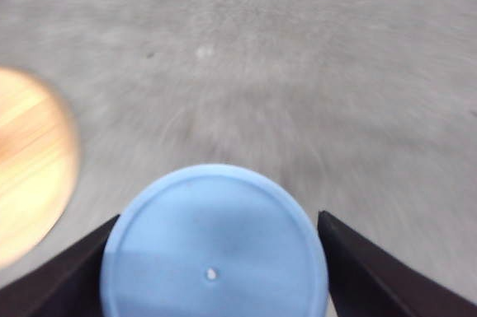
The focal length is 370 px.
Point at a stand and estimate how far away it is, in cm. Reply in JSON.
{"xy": [2, 171], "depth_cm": 25.7}
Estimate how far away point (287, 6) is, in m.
0.273
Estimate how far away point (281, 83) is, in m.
0.262
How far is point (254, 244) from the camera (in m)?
0.091
